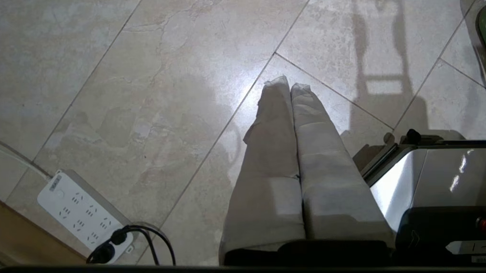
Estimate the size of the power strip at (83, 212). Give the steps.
Real size ≈ 18.3 cm
Opposite edges: (49, 181), (110, 236)
Apparent size = √((110 − 49)² + (236 − 181)²) = 82 px
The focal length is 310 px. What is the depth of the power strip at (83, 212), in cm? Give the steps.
Depth = focal length × real size / apparent size = 310 × 18.3 / 82 = 69.2 cm
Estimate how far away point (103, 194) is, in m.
0.710
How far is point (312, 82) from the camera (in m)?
0.726
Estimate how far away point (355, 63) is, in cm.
72.6
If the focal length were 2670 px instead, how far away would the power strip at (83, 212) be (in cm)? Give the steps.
Depth = focal length × real size / apparent size = 2670 × 18.3 / 82 = 595.9 cm
